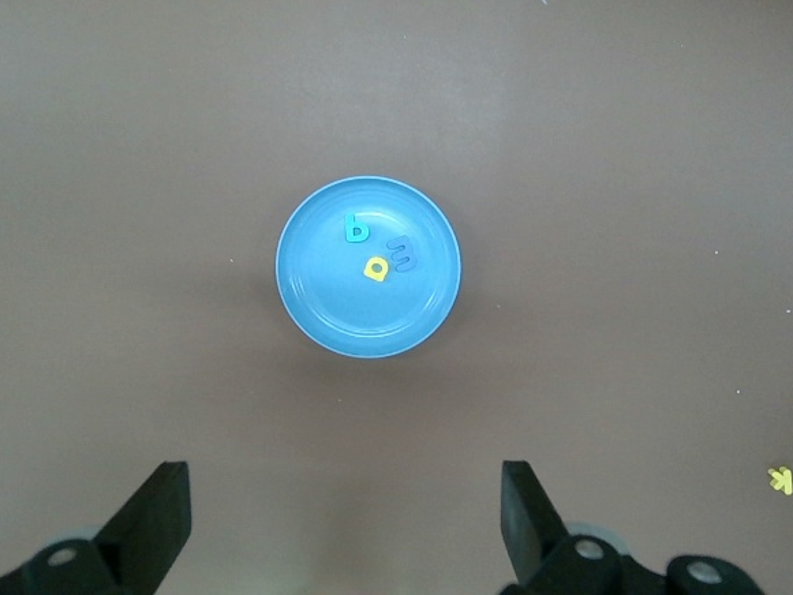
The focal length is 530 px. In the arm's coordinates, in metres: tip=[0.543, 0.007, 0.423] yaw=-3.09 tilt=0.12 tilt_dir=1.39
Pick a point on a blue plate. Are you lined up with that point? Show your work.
Blue plate: pixel (369, 259)
Spot straight below the gripper: (382, 250)
Gap right in the picture ~ -0.015 m
Gap up in the picture ~ -0.010 m
Picture right, in the arm's axes = (cos(yaw), sin(yaw)) = (cos(-3.09), sin(-3.09)) = (-0.999, -0.052)
Picture up, in the arm's axes = (-sin(yaw), cos(yaw)) = (0.052, -0.999)
Move = gap right * picture right + gap up * picture up = -0.015 * (-0.999, -0.052) + (-0.010) * (0.052, -0.999) = (0.014, 0.011) m
New position = tip + move = (0.543, 0.007) + (0.014, 0.011) = (0.557, 0.018) m
Length of the move = sqrt(0.014**2 + 0.011**2) = 0.018 m
Lined up (within 0.02 m)? 0.018 < 0.02, so yes
